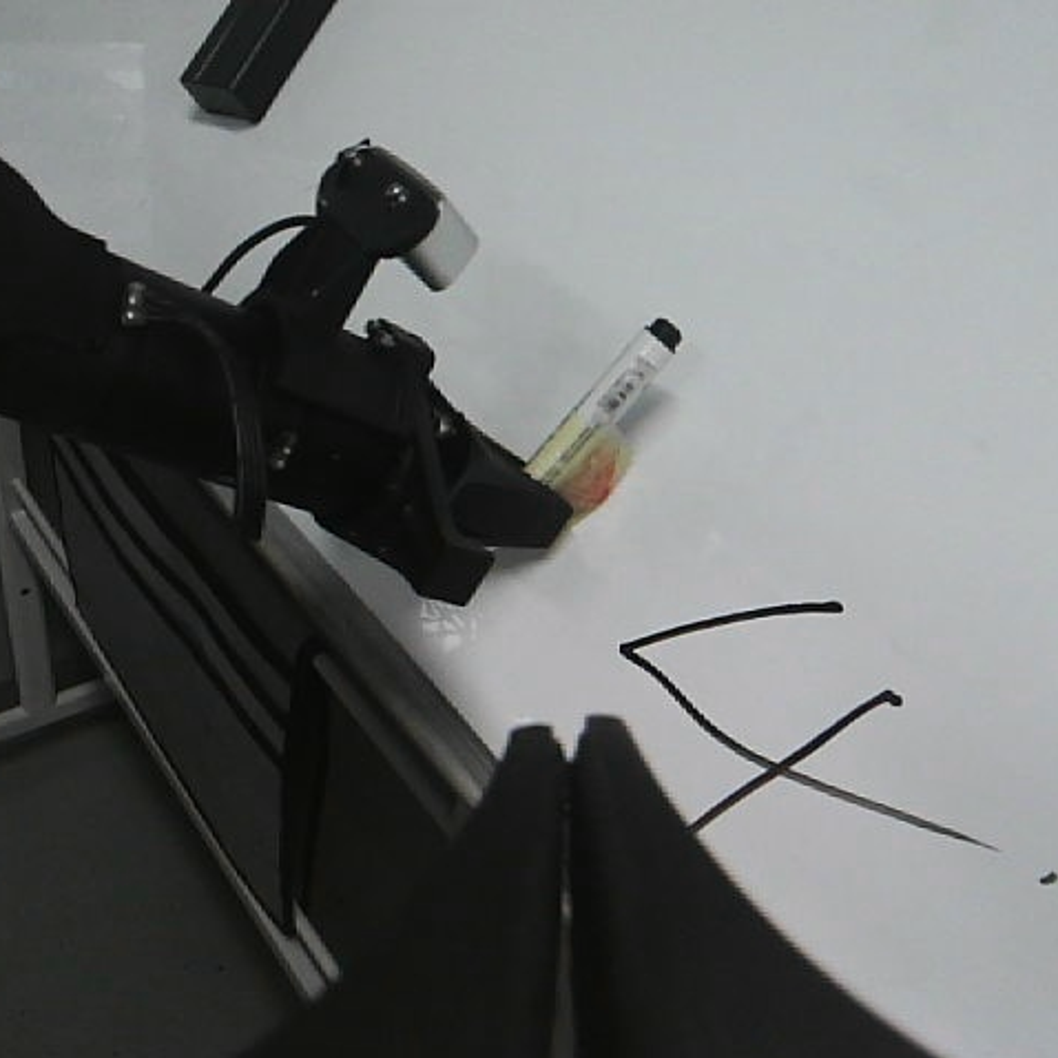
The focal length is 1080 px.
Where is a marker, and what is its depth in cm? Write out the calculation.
Position in the image: (649, 353)
Endpoints: (541, 481), (671, 324)
Apparent size = sqrt((671 - 541)**2 + (481 - 324)**2) = 204 px
Real size ~ 8.0 cm
Depth = focal length * real size / apparent size = 1080 * 8.0 / 204 = 42.4 cm
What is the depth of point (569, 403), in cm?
46.1
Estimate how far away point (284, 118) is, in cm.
60.8
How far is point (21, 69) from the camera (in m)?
0.75
